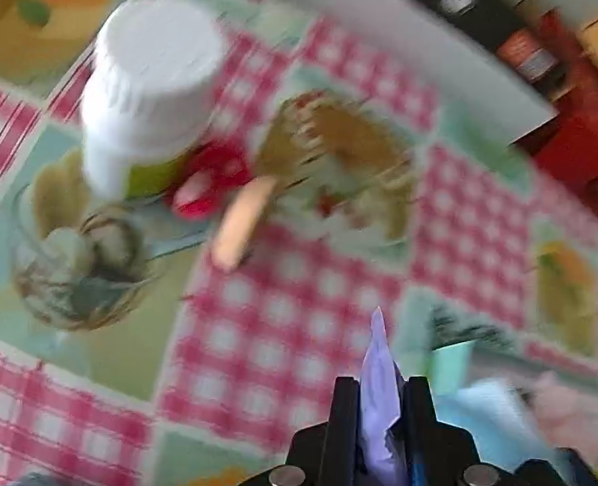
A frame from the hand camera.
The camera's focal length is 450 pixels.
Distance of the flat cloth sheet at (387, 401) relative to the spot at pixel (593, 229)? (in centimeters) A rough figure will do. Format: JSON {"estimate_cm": 46}
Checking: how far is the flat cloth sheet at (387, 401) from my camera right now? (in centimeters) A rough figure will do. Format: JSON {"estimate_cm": 10}
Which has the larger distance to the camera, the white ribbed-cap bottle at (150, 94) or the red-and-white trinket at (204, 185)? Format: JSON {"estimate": "red-and-white trinket"}
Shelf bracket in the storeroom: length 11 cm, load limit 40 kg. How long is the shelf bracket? 11 cm
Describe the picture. A black gripper holds a thin purple item above a table with a pink-checked, food-patterned cloth, where a white bottle and a small red-and-white object sit.
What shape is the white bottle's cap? Round, like a short cylinder.
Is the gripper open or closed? The gripper is closed on something thin and purple.
